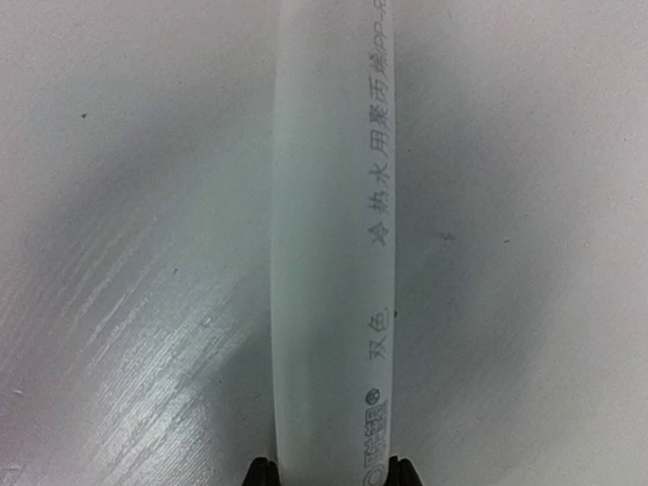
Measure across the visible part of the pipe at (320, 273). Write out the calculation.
Real size ≈ 2.8 cm
Edges: (271, 273), (395, 273)
Size in the image = 395 - 271 = 124 px
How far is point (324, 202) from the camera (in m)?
0.079
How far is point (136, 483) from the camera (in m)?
0.091
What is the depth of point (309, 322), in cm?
8.0
